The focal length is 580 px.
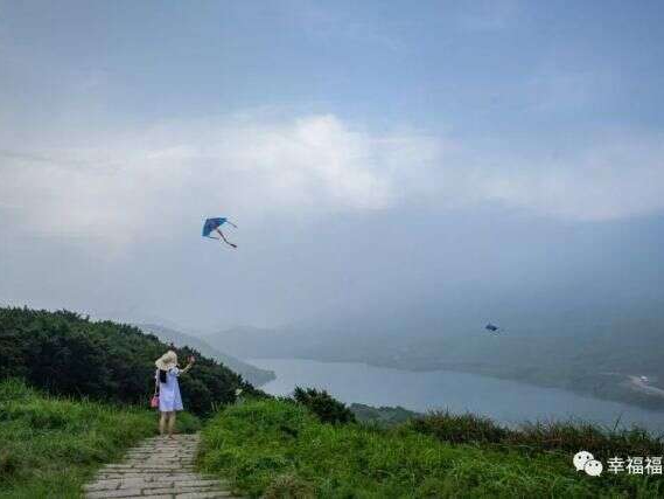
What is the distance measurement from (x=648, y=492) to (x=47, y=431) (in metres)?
9.72

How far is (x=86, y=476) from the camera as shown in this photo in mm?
8210

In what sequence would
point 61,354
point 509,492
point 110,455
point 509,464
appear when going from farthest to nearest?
point 61,354
point 110,455
point 509,464
point 509,492

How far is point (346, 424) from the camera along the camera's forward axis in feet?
44.1

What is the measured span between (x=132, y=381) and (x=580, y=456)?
1491cm

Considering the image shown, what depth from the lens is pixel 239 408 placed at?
14132mm

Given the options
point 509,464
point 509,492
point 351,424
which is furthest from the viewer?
point 351,424

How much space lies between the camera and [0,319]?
1764 cm

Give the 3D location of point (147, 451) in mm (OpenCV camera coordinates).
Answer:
(-3419, 3746, 10835)

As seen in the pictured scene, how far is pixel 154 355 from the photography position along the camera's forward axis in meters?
22.5

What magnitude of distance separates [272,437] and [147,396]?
9.90 m

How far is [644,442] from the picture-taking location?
33.1 feet

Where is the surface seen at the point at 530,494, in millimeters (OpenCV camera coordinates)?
(2320, 2868, 6835)

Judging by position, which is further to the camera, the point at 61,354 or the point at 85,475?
the point at 61,354

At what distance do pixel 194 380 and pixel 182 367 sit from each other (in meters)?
1.92

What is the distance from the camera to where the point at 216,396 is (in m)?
23.4

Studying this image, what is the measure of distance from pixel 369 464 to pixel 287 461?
3.85ft

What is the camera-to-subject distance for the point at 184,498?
7.04 meters

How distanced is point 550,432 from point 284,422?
5.37 metres

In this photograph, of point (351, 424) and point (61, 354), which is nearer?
point (351, 424)

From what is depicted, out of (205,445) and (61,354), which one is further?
(61,354)

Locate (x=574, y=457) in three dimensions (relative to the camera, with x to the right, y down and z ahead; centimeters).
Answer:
(349, 299, 841)

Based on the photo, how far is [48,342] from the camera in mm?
17264
